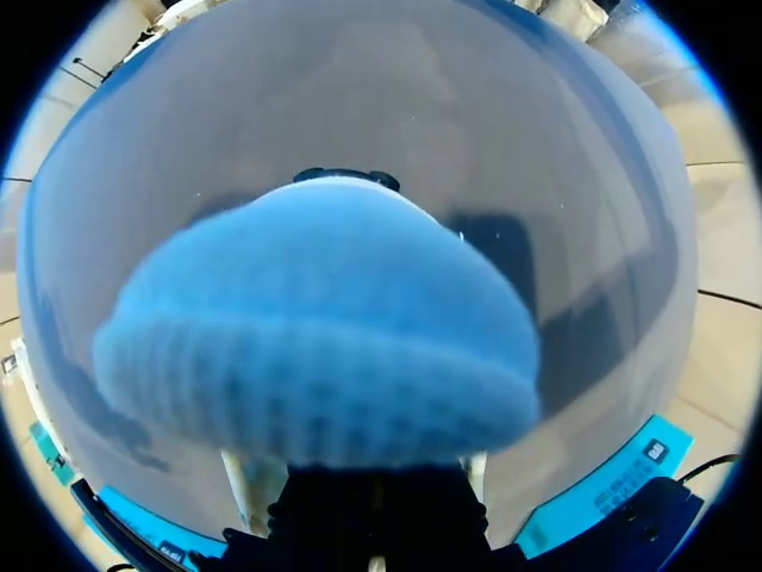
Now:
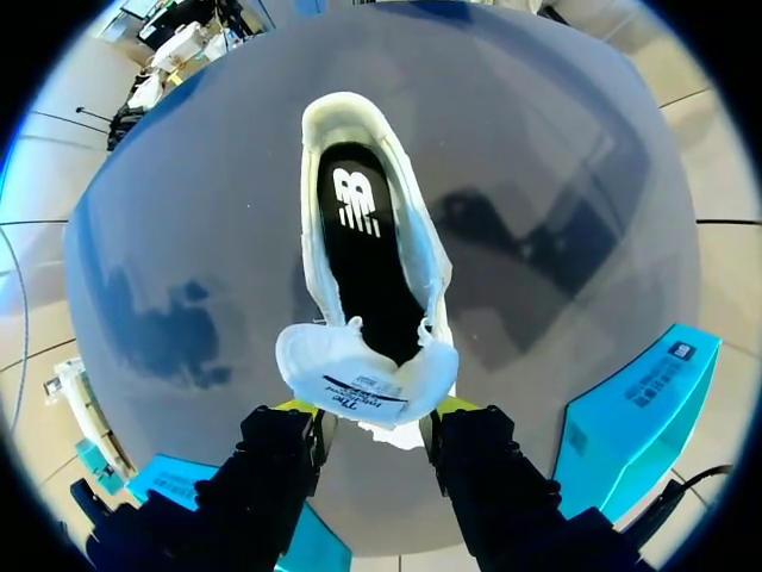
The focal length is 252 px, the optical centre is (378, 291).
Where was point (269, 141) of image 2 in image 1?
[201, 167]
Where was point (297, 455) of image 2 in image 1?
on the gripper
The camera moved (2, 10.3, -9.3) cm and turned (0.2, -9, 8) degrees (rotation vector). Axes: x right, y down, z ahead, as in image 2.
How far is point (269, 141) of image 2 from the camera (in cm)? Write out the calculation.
Match in image 1: (201, 167)
Lens distortion: too large to triangulate
Depth by eye ≈ 22.0 cm
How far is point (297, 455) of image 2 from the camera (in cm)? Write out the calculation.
Match in image 1: it moves with the camera, so can't triangulate
Depth by eye ≈ 6.5 cm
